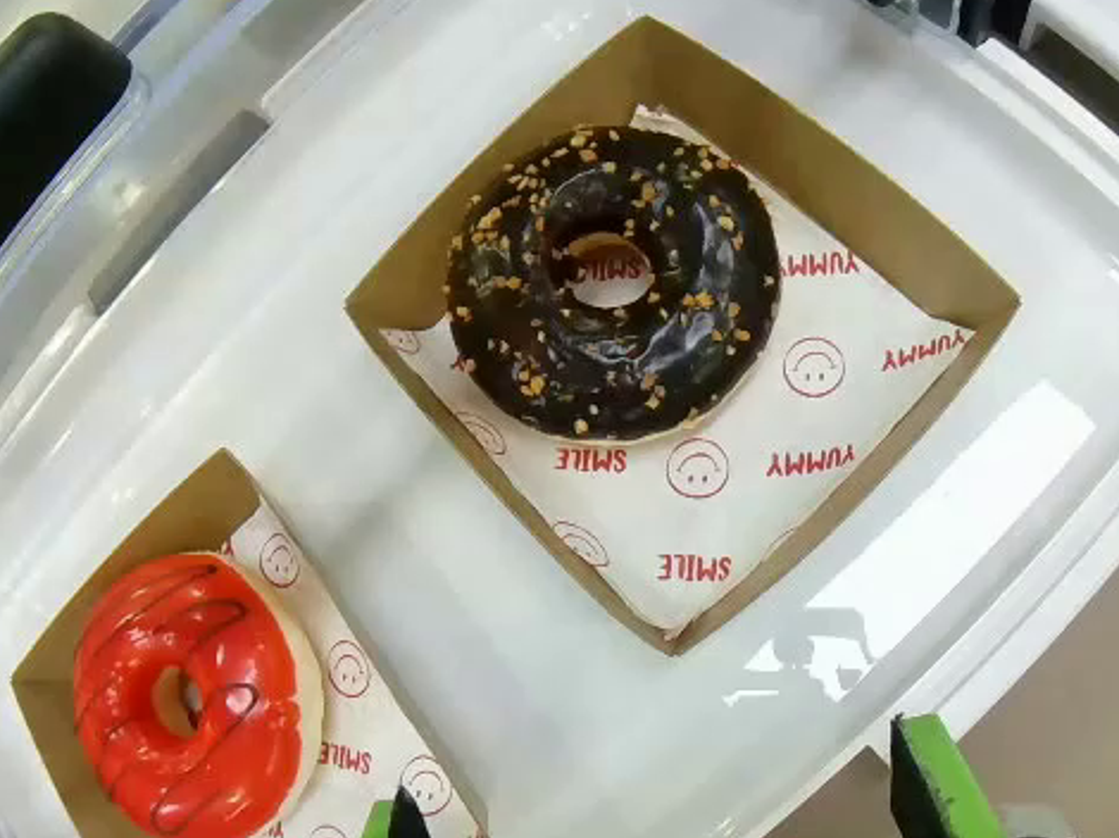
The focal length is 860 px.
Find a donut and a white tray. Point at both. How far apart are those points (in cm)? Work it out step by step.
Donut: pixel (577, 370), depth ≈ 22.4 cm
White tray: pixel (629, 770), depth ≈ 23.4 cm
Offset in the image plane ≈ 11.1 cm
Depth offset = 23.4 - 22.4 = 1.0 cm
Straight-line distance = sqrt(offset in the image plane^2 + depth offset^2) = sqrt(11.1^2 + 1.0^2) = 11.1 cm
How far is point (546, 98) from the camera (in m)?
0.236
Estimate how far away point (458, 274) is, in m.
0.235
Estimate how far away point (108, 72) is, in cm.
7.1
